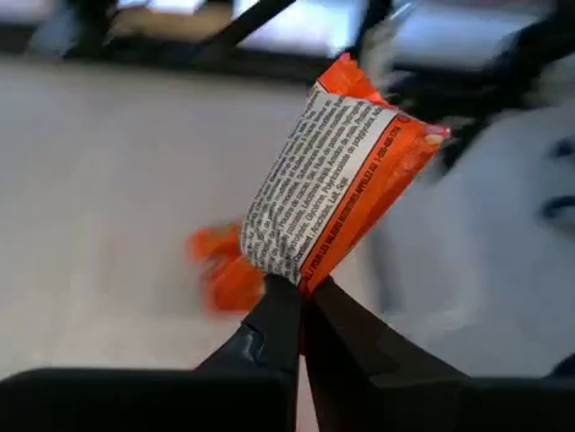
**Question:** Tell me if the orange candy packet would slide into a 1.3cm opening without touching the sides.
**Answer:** no

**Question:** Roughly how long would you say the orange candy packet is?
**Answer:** Roughly 5.0cm.

